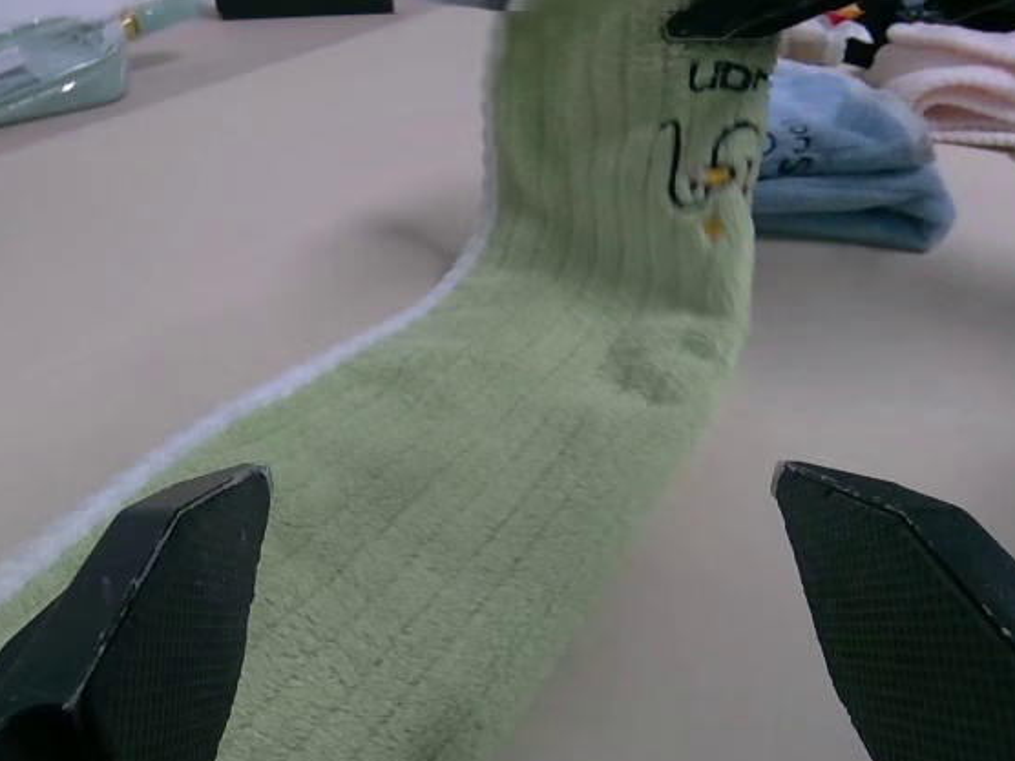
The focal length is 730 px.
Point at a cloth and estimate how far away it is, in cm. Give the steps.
Pixel: (851, 176)
Opposite edges: (849, 241), (874, 89)
Span in the image = √((874 − 849)² + (241 − 89)²) = 154 px
Physical span ≈ 7.5 cm
Depth = focal length × physical span ÷ span in the image = 730 × 7.5 ÷ 154 = 35.6 cm
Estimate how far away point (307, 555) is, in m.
0.18
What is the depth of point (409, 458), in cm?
21.1
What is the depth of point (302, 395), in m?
0.23
